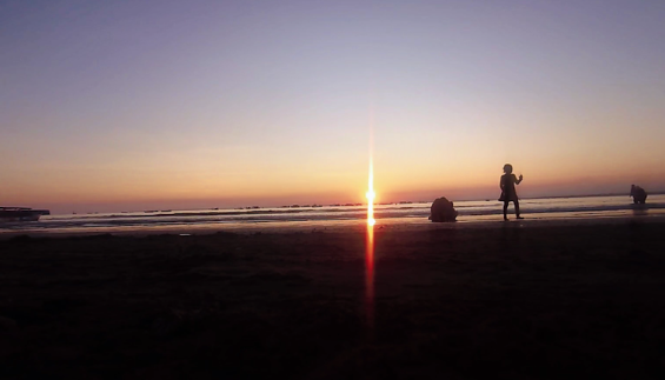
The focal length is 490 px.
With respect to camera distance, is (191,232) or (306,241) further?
(191,232)

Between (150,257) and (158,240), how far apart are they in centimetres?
520

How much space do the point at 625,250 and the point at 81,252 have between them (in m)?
12.2

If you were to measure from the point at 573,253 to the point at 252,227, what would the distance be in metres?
18.0

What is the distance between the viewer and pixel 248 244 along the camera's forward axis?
13.6 meters

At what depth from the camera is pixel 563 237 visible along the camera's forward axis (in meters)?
12.0

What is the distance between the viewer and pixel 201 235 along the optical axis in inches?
717

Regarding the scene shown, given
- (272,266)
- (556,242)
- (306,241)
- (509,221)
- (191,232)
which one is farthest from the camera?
(191,232)

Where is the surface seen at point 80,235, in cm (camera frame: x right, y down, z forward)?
(-1012, 185, 1945)

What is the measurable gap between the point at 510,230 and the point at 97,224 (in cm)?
3042

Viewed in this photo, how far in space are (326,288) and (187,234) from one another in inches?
544

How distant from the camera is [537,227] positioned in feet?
49.1

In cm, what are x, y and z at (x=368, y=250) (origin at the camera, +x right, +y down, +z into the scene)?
(82, 136, 1109)

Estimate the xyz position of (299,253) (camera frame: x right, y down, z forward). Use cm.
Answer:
(-74, 142, 1094)

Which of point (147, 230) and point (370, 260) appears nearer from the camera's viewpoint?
point (370, 260)

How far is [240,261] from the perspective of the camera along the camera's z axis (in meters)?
9.82

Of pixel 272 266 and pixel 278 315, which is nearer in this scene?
pixel 278 315

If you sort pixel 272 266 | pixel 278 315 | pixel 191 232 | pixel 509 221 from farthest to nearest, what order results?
pixel 191 232
pixel 509 221
pixel 272 266
pixel 278 315

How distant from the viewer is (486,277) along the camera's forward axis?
7224 millimetres

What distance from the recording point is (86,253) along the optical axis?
11906 millimetres

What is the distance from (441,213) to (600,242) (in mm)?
12413

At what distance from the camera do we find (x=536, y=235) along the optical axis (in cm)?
1247

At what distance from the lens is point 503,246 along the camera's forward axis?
10657 mm
